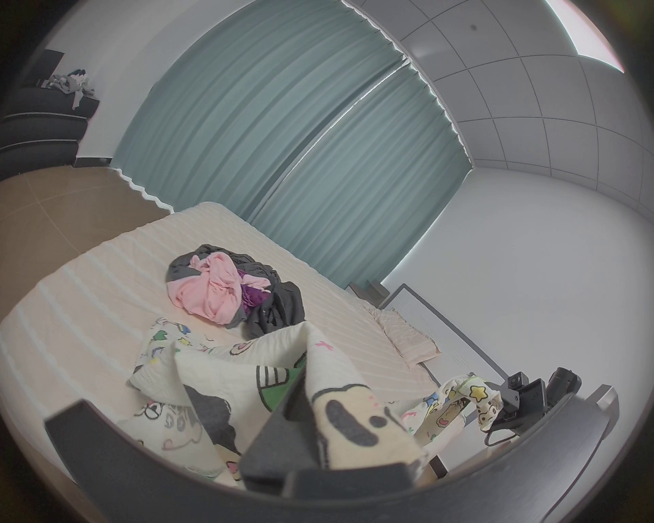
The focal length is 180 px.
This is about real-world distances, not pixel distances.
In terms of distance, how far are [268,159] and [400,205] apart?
1.45 metres

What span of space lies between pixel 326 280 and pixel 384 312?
0.66 metres

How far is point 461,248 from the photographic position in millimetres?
1601

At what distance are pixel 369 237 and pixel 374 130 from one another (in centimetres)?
111.6

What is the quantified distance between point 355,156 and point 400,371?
69.87 inches

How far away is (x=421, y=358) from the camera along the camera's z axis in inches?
45.53

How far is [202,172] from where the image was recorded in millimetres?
1216

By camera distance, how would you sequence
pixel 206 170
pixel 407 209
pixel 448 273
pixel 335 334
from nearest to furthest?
pixel 335 334 → pixel 206 170 → pixel 448 273 → pixel 407 209

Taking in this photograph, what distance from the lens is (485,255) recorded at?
133.9cm

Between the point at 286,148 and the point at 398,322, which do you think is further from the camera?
the point at 398,322

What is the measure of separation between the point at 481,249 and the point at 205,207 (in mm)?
2329

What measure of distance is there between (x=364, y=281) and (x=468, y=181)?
6.704 feet

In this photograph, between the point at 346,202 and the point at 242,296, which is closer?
the point at 242,296

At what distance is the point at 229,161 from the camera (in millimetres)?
1248

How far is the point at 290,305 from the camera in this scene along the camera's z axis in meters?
0.57

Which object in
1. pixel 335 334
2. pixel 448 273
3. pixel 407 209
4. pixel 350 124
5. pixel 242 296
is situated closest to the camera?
pixel 242 296

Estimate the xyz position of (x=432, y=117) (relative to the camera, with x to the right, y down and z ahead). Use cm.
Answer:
(125.5, -170.0, 150.3)

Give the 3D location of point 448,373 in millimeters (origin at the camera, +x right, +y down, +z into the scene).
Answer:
(974, 886, 1075)

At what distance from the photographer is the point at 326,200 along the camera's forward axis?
161.9 cm

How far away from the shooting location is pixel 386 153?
1.56 m

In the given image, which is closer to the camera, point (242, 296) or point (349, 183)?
point (242, 296)

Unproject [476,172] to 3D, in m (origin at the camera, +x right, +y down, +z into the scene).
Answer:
(2.118, -1.269, 1.841)

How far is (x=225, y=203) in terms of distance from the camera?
1.37 metres
